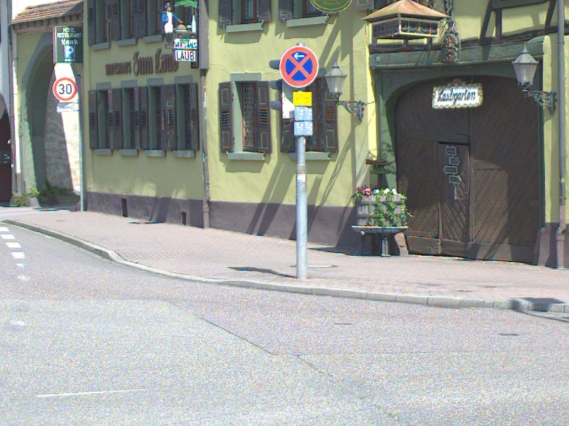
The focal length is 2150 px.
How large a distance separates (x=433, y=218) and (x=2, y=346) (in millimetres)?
17733

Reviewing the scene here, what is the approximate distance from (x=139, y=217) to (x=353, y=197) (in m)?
10.8

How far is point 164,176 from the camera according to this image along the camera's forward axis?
47513 mm

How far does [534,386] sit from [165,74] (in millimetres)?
30402

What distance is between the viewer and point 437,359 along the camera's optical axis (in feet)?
66.4

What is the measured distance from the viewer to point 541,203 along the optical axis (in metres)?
35.3

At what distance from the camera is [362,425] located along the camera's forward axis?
14.6m

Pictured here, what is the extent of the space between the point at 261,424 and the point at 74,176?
1700 inches

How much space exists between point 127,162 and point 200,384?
32976 mm

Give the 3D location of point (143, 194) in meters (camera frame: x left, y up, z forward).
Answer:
(3.24, 0.43, 49.59)

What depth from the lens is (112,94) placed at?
51.3 m

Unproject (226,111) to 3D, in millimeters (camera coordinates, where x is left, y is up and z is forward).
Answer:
(1171, 2069, 43867)

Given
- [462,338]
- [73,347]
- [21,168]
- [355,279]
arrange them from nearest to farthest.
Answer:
[73,347] < [462,338] < [355,279] < [21,168]

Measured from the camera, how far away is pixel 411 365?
1952cm

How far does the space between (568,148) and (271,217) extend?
9.56 meters

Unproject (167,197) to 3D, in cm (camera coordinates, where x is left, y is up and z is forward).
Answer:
(259, 35, 4741)

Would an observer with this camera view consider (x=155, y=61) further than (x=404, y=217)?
Yes

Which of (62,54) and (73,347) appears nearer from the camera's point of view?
(73,347)

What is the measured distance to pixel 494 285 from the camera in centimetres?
3083

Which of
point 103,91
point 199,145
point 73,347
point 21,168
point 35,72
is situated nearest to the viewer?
point 73,347

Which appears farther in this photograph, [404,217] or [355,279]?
[404,217]

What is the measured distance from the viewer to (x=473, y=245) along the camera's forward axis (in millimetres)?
36834

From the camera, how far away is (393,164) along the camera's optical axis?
38552mm
